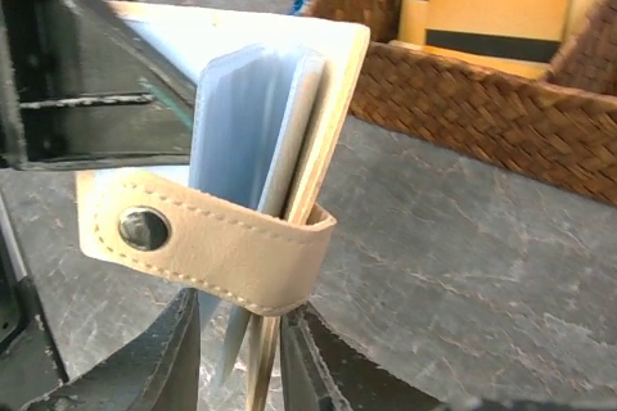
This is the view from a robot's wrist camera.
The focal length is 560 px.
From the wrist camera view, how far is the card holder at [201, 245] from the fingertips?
1.5 in

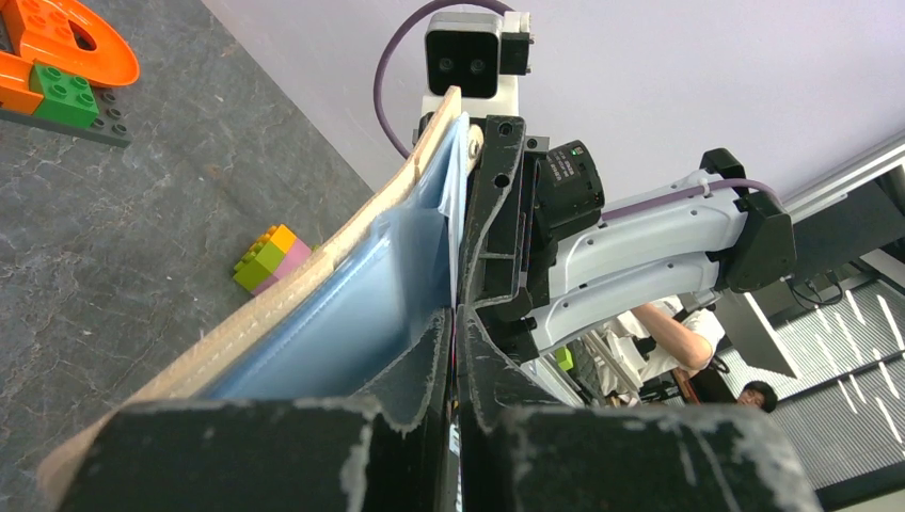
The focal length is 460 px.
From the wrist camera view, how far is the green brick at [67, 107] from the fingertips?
13.3 in

